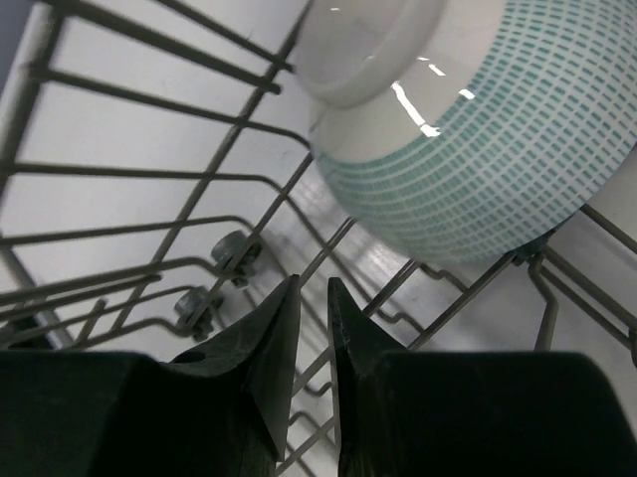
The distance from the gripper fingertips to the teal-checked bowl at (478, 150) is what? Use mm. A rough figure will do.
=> 80
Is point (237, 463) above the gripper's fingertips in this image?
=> no
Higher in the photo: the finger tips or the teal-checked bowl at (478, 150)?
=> the teal-checked bowl at (478, 150)
